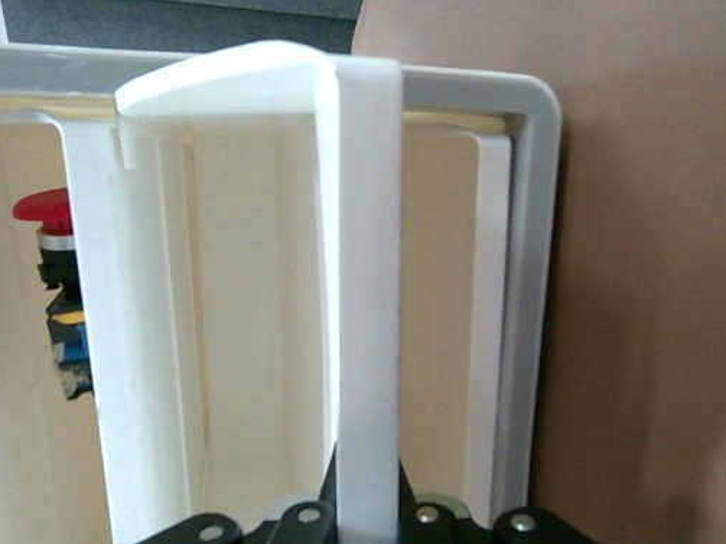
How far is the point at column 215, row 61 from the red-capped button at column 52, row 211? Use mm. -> 93
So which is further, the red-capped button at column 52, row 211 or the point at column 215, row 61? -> red-capped button at column 52, row 211
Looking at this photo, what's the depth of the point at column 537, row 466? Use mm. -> 225
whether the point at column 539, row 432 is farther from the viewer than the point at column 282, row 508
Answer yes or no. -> No.
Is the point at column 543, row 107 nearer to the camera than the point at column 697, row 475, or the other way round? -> point at column 697, row 475
